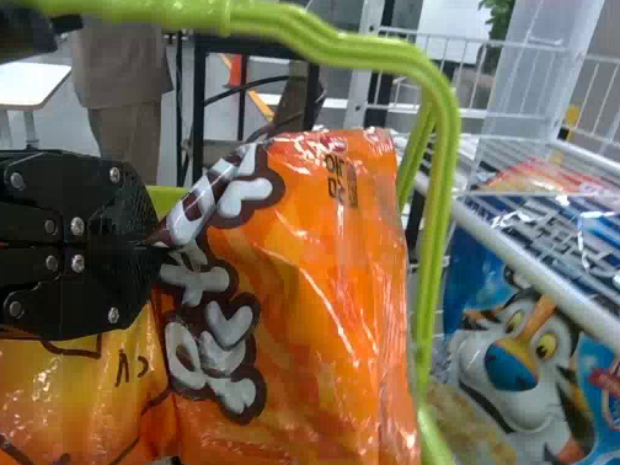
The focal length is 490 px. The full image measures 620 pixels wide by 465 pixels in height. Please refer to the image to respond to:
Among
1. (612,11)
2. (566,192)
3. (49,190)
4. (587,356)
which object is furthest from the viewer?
(612,11)

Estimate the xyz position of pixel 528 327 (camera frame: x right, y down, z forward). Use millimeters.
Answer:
(192, 84, 418)

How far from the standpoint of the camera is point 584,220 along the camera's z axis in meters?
0.42

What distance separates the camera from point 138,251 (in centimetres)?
15.7

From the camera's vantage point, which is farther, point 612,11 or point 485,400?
point 612,11

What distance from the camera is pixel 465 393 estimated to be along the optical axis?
18.14 inches

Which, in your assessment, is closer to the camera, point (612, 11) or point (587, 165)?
point (587, 165)

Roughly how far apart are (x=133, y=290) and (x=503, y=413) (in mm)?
379

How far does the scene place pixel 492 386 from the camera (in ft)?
1.43

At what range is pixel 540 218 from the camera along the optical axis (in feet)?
1.46

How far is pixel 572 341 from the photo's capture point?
0.39 meters

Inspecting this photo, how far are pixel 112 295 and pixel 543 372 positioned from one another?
37.1 cm

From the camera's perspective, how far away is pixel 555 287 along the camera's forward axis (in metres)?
0.24

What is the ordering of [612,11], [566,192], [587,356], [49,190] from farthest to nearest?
[612,11]
[566,192]
[587,356]
[49,190]

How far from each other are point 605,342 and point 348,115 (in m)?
0.35

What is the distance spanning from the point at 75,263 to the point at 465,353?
41.3 centimetres

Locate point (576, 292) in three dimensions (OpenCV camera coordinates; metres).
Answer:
(0.130, 0.029, 0.232)

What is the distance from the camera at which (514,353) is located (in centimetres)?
42.2

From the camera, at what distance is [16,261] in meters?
0.11

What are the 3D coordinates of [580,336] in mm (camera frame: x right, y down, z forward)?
(217, 84, 380)

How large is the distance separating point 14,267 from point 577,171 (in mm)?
518

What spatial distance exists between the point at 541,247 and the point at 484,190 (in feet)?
0.31

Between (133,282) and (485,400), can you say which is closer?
(133,282)
